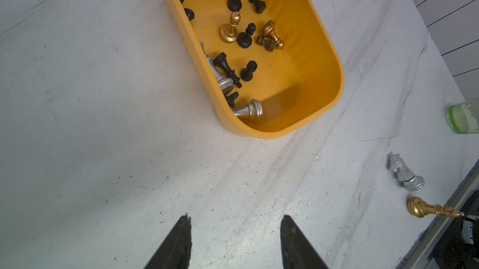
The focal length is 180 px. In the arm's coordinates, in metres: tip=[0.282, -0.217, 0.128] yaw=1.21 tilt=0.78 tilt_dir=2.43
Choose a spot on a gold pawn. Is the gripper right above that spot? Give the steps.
Gold pawn: at (229, 29)
Spot straight below the gripper: (196, 196)
Offset right in the image ~ 0.029 m
Offset up in the image ~ 0.189 m
Image right, in the arm's axes = (cos(yaw), sin(yaw)) = (cos(1.21), sin(1.21)) = (0.353, 0.936)
Image up, in the arm's axes = (-sin(yaw), cos(yaw)) = (-0.936, 0.353)
Move = offset right * image right + offset up * image up = 0.029 * (0.353, 0.936) + 0.189 * (-0.936, 0.353) = (-0.167, 0.094) m
New position = tip + move = (0.282, -0.217) + (-0.167, 0.094) = (0.115, -0.123) m
Distance to move = sqrt((-0.167)**2 + 0.094**2) = 0.192 m
Lined up (within 0.02 m)? 0.192 >= 0.02, so no
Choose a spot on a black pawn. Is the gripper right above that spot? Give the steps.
Black pawn: at (245, 41)
Spot straight below the gripper: (196, 196)
Offset right in the image ~ 0.054 m
Offset up in the image ~ 0.182 m
Image right, in the arm's axes = (cos(yaw), sin(yaw)) = (cos(1.21), sin(1.21)) = (0.353, 0.936)
Image up, in the arm's axes = (-sin(yaw), cos(yaw)) = (-0.936, 0.353)
Move = offset right * image right + offset up * image up = 0.054 * (0.353, 0.936) + 0.182 * (-0.936, 0.353) = (-0.151, 0.115) m
New position = tip + move = (0.282, -0.217) + (-0.151, 0.115) = (0.131, -0.102) m
Distance to move = sqrt((-0.151)**2 + 0.115**2) = 0.190 m
Lined up (within 0.02 m)? 0.190 >= 0.02, so no
